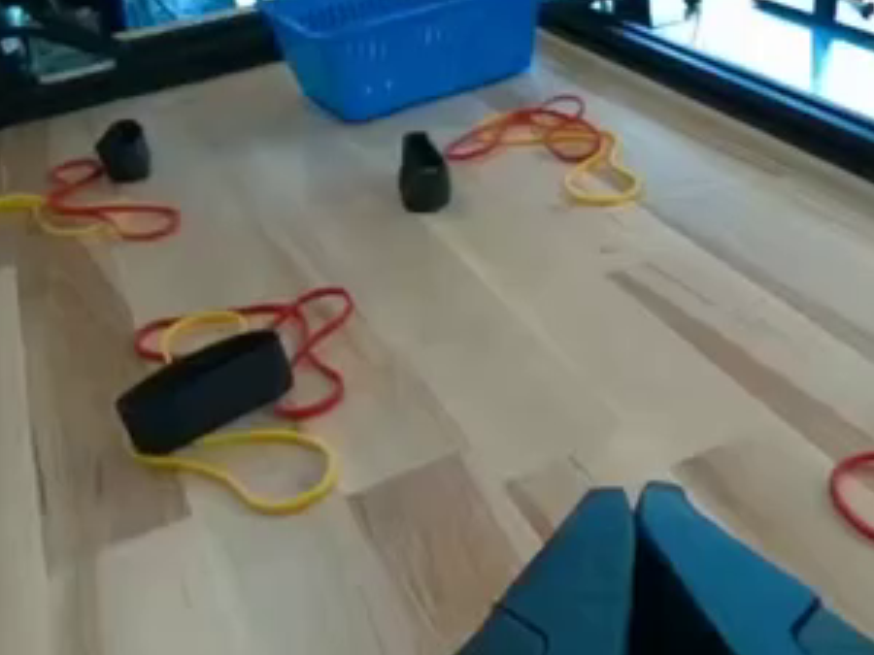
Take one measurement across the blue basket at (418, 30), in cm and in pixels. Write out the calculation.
Real size ≈ 15.1 cm
Edges: (292, 66), (537, 3)
Apparent size = √((537 − 292)² + (66 − 3)²) = 253 px
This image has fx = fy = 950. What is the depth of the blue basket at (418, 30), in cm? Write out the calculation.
Depth = focal length × real size / apparent size = 950 × 15.1 / 253 = 56.7 cm
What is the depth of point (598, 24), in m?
0.626
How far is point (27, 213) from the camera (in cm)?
49.7
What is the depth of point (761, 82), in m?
0.508
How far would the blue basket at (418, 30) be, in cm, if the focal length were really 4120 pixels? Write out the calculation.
Depth = focal length × real size / apparent size = 4120 × 15.1 / 253 = 245.9 cm
